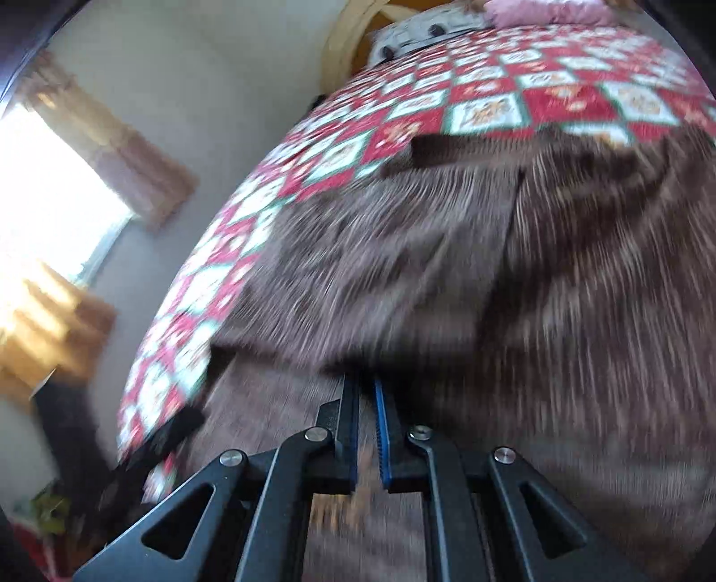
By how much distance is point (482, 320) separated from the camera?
103 millimetres

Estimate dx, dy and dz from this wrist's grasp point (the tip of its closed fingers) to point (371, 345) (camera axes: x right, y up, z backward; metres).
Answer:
(0.004, 0.020, 0.009)

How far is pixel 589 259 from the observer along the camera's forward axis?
0.086 meters

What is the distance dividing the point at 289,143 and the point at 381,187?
66.9cm

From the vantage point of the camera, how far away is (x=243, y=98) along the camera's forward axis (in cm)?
137.1

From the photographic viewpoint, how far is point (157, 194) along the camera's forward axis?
100.0 centimetres

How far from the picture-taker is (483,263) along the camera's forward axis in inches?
4.45

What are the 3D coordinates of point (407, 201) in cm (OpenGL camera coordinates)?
(3.1, 6.9, -16.8)

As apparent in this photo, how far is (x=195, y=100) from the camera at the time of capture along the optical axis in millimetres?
1126

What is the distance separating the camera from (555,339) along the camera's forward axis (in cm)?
8.3

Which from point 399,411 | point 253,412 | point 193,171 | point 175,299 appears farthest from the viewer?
point 193,171

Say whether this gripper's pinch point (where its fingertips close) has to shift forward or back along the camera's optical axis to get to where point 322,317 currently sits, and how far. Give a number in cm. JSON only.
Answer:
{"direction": "forward", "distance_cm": 2.4}

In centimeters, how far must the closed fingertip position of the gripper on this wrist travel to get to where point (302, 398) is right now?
3.8

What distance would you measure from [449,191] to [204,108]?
1888mm

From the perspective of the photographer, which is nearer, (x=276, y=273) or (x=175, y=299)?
(x=276, y=273)

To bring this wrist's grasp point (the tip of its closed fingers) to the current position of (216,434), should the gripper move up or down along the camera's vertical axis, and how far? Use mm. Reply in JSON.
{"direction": "down", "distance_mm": 58}

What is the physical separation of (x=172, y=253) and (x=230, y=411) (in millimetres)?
1397

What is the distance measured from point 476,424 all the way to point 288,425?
0.098 metres

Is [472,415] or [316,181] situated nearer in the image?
[472,415]

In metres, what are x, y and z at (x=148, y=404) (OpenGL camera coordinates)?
(-0.321, -0.147, -0.305)

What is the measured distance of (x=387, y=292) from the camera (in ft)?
0.437

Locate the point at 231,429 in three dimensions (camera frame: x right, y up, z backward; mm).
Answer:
(-90, -85, -164)

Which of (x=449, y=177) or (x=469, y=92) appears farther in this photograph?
(x=469, y=92)

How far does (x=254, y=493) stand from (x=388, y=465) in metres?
0.040

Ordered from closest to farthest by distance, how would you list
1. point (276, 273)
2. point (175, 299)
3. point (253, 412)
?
point (253, 412) → point (276, 273) → point (175, 299)

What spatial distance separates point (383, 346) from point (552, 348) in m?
0.070

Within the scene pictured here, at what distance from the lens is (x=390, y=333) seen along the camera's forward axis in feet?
0.390
